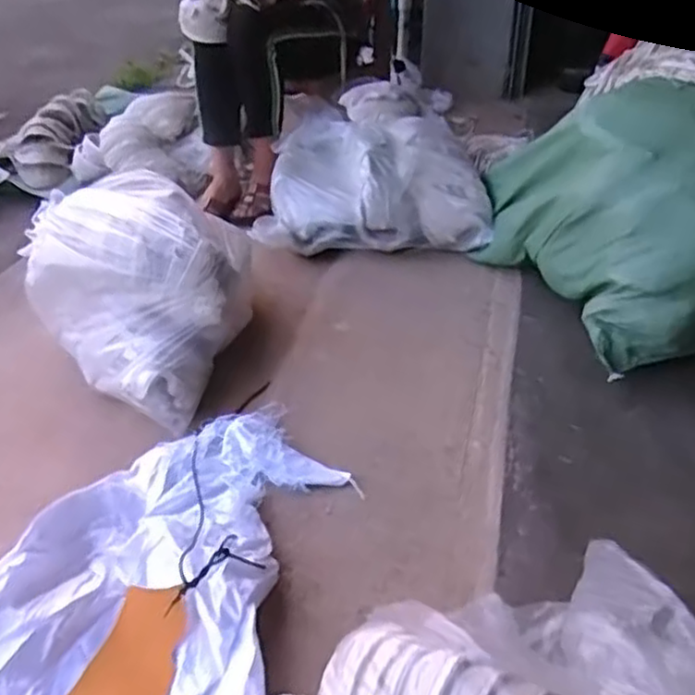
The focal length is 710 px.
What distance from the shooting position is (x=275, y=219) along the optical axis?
5.599 feet

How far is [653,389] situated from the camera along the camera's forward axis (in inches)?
47.02

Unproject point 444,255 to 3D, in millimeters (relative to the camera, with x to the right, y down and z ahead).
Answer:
(223, -212, 1647)

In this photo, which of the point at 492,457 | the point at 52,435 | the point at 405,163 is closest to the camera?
the point at 492,457

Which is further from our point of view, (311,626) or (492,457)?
(492,457)

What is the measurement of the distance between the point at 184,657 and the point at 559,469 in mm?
579

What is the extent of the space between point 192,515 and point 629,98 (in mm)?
966

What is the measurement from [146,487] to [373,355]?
19.07 inches

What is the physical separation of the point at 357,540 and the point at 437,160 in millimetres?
915

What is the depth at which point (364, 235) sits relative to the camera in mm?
1579

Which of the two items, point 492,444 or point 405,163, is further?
point 405,163

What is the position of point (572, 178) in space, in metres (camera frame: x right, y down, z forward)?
(0.405, -0.304, 1.284)

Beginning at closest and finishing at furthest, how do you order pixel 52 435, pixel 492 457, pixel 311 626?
1. pixel 311 626
2. pixel 492 457
3. pixel 52 435

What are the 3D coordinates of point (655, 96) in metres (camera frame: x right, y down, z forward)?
(0.497, -0.404, 1.150)

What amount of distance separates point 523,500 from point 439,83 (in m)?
1.811

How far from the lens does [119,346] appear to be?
1243 mm

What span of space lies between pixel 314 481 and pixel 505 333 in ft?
1.696

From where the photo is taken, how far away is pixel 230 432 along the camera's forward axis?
1111 mm

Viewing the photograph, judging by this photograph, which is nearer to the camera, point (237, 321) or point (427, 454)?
point (427, 454)

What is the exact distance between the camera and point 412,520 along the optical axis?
1.014 metres

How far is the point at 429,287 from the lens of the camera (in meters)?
1.562

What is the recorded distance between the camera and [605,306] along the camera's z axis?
1179 mm

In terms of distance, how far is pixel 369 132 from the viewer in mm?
1637
